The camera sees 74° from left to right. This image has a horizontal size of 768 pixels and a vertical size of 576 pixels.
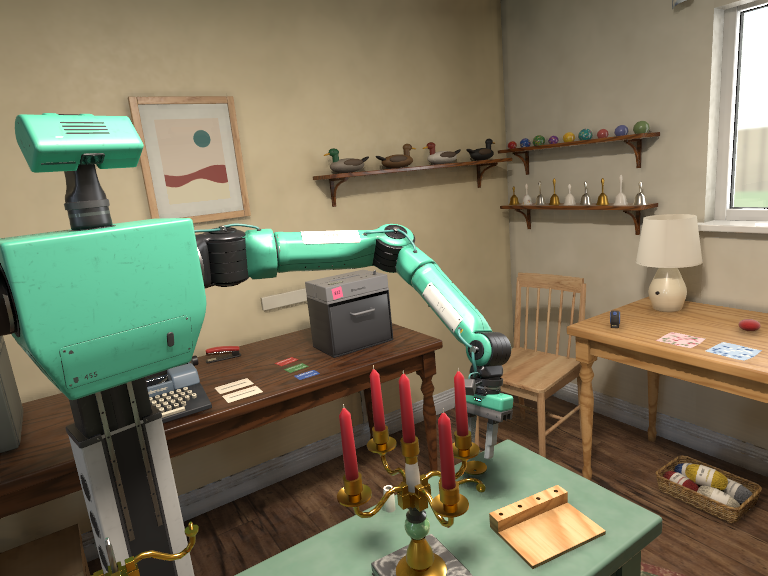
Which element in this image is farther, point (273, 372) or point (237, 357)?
point (237, 357)

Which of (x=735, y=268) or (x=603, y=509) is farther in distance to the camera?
(x=735, y=268)

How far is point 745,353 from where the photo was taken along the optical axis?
1765mm

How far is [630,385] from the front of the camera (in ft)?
9.15

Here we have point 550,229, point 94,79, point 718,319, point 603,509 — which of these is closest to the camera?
point 603,509

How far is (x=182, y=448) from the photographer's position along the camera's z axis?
169.3 centimetres

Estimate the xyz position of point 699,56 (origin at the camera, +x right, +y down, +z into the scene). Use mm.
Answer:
(1357, -996, 2194)

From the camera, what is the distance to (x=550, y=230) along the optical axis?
3.03 m

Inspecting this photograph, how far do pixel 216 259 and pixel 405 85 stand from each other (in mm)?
1971

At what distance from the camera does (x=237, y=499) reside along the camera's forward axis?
249.4 cm

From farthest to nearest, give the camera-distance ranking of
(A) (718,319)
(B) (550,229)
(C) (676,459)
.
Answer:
(B) (550,229), (C) (676,459), (A) (718,319)

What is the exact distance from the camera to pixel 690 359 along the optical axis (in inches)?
70.90

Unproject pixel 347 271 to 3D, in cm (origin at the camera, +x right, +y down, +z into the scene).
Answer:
(-19.2, -8.7, 268.3)

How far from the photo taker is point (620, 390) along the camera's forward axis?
9.348 ft

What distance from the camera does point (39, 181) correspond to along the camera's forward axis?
75.00 inches

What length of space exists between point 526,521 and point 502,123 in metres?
2.65

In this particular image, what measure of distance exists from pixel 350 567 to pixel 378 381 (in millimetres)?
348

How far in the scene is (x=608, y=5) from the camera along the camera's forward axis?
2477 mm

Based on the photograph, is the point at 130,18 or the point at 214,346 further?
the point at 214,346

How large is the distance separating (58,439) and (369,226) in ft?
5.47

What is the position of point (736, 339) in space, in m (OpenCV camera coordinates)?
(1.313, 0.192, 1.900)

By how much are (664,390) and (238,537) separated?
2.19 meters

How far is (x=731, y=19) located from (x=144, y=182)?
8.322 ft
